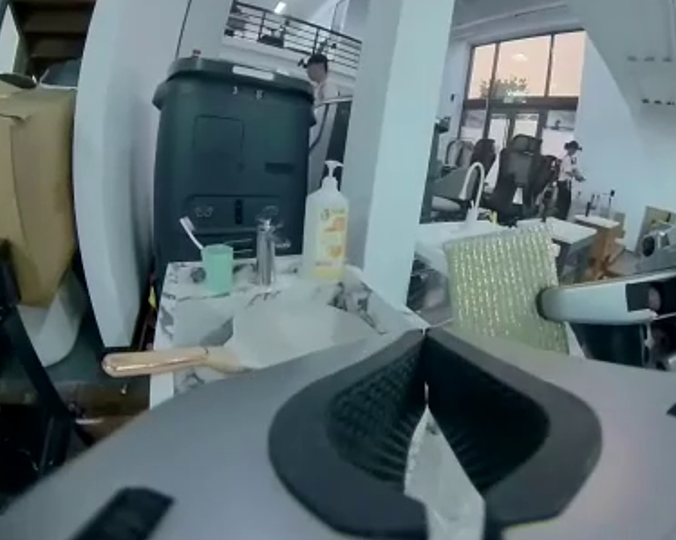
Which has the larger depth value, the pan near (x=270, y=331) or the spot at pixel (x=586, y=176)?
The spot at pixel (x=586, y=176)
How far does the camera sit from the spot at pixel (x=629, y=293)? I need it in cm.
11.9 cm
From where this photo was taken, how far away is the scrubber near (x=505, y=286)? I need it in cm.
18.4 cm
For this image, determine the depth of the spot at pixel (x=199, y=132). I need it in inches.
32.1 in
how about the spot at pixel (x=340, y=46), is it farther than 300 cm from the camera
Yes
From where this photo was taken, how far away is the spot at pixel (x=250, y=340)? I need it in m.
0.612 m
